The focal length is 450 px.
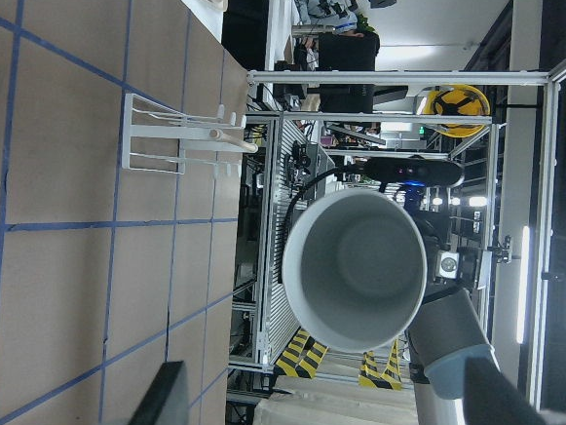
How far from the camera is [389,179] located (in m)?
0.407

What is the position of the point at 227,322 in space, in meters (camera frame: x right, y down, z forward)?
(-0.181, 0.358, 1.481)

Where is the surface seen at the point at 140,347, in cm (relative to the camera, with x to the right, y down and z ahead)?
(-28.9, 27.5, 92.7)

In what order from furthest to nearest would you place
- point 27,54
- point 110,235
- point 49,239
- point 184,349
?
point 184,349, point 110,235, point 49,239, point 27,54

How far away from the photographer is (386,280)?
37.4cm

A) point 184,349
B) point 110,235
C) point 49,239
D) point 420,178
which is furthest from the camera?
point 184,349

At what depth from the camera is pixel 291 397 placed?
1.740 m

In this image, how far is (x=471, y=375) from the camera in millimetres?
141

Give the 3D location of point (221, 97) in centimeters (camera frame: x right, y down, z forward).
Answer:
(-17.4, -32.4, 127.2)

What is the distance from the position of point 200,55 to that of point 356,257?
87.7cm

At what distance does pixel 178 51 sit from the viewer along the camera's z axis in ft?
3.229

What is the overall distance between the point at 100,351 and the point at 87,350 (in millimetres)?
42

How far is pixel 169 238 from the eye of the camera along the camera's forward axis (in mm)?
1015

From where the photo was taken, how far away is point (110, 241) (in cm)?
78.6

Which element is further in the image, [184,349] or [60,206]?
[184,349]

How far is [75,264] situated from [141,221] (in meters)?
0.206

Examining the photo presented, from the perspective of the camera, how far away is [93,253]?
2.432 feet

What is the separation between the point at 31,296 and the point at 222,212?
2.533 feet

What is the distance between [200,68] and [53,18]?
20.58 inches

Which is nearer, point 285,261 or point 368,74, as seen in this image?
point 285,261

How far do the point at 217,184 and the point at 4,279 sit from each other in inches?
30.41

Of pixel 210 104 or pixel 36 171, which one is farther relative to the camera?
pixel 210 104

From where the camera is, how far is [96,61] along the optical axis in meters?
0.706
